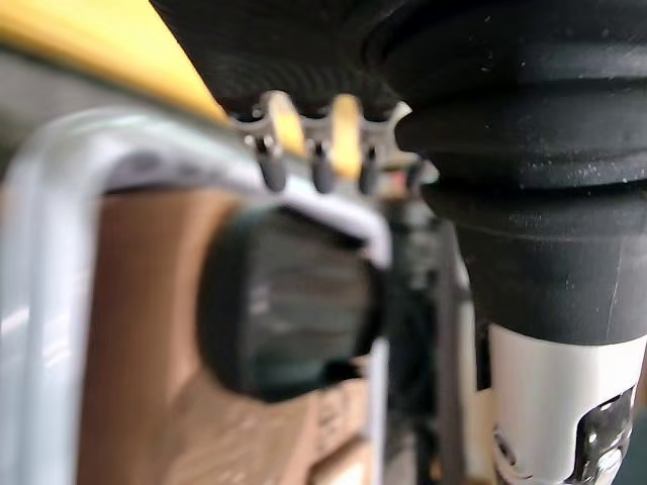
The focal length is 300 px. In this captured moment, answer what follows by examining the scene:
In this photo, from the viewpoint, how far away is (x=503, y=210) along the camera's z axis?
0.057 metres

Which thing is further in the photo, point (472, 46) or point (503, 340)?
point (503, 340)

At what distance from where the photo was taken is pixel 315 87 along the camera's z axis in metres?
0.089

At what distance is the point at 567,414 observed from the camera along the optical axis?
6.9 cm

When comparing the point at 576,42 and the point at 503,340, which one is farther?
the point at 503,340

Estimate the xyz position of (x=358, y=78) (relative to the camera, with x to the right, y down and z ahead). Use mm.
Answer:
(7, -46, 84)

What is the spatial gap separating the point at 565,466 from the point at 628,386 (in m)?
0.024

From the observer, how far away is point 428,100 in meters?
0.065

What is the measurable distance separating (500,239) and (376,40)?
0.156ft

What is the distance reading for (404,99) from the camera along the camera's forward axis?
7.0 centimetres

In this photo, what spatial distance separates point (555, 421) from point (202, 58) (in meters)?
0.121

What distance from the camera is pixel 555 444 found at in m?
0.072

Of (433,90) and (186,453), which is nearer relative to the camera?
(433,90)

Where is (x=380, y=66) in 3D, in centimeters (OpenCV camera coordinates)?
(1.0, -4.0, 6.8)

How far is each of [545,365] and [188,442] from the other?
184 millimetres

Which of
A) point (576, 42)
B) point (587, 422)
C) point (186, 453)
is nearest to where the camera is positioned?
point (576, 42)

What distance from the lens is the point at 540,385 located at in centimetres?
6.9

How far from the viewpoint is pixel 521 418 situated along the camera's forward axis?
2.94 inches

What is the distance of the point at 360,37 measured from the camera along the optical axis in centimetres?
6.3

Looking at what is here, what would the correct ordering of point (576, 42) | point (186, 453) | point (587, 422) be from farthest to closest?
point (186, 453)
point (587, 422)
point (576, 42)

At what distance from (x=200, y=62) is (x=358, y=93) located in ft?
0.142

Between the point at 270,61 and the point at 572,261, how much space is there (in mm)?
80

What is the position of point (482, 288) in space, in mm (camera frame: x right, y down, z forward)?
(36, 9, 74)
